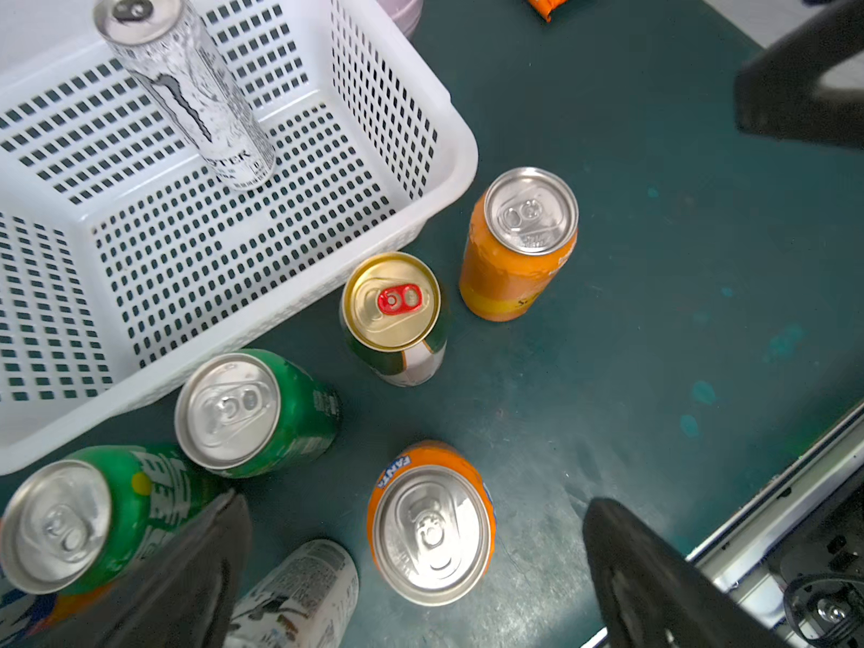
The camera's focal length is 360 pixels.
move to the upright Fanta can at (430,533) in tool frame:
Right: 0.6 centimetres, down: 6.8 centimetres and forward: 4.2 centimetres
